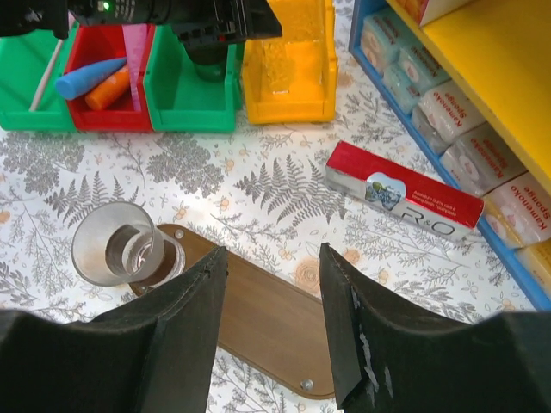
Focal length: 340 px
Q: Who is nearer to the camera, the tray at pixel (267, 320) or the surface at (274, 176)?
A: I'd say the tray at pixel (267, 320).
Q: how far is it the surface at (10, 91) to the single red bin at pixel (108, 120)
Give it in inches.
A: Around 6.8 inches.
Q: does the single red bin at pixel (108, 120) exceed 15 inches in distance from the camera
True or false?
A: True.
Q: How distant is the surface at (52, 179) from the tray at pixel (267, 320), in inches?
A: Around 15.3 inches, point to point.
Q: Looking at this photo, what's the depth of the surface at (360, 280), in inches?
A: Depth: 4.0 inches.
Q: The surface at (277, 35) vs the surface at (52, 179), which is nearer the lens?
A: I'd say the surface at (277, 35).
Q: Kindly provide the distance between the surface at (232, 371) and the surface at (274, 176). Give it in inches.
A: About 10.0 inches apart.
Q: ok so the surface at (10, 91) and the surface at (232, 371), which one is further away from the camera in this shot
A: That would be the surface at (10, 91).
